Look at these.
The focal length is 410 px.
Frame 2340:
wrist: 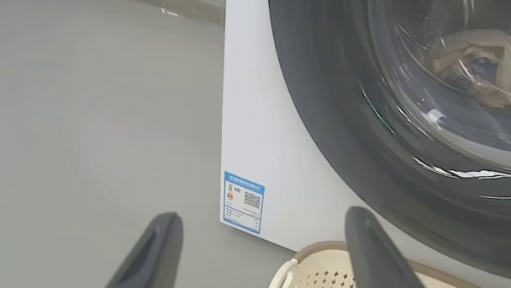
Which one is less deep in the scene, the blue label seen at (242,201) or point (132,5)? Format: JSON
{"value": "blue label seen at (242,201)"}
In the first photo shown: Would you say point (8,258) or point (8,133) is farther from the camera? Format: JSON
{"value": "point (8,133)"}
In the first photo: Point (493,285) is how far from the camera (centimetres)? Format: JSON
{"value_cm": 51.4}
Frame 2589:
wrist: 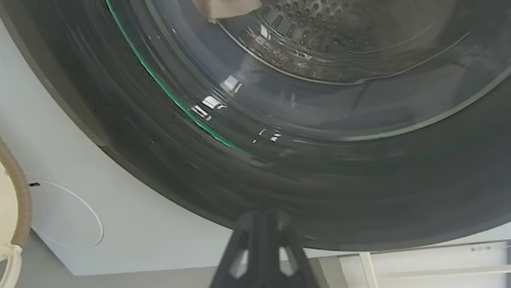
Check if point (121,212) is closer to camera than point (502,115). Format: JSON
{"value": false}
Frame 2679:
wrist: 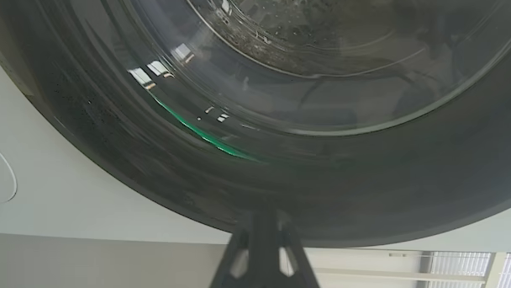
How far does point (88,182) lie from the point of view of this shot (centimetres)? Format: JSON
{"value_cm": 41.8}
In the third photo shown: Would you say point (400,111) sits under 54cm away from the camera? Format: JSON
{"value": true}
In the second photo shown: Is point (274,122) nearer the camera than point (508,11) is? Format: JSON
{"value": false}
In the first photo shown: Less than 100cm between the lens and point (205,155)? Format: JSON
{"value": true}
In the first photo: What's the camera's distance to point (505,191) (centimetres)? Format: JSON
{"value_cm": 39.7}
